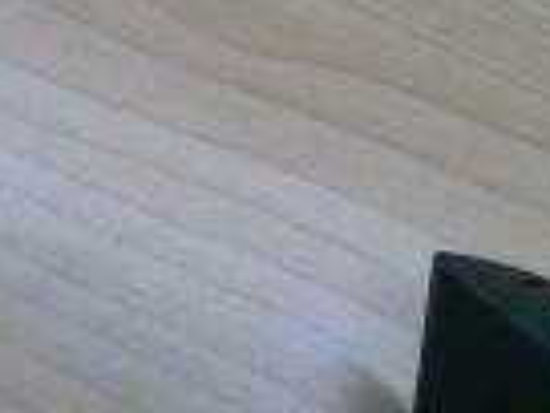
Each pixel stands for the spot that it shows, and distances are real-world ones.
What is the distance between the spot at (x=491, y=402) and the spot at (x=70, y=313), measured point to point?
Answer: 2.1 inches
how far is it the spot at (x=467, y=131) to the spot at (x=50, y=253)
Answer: 2.5 inches
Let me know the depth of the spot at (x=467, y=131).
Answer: 5.5 inches
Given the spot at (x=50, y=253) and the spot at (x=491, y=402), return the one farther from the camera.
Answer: The spot at (x=50, y=253)
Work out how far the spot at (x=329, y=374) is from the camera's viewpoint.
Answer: 4.5 inches
